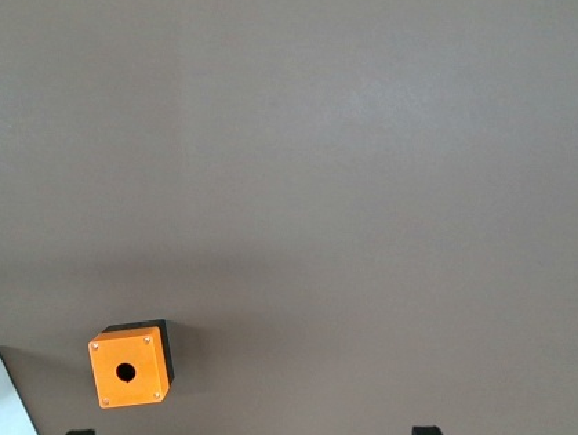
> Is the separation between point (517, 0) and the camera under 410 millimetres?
No.
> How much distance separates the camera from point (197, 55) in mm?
604
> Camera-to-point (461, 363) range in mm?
635
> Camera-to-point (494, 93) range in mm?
603
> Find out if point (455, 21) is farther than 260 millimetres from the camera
Yes.
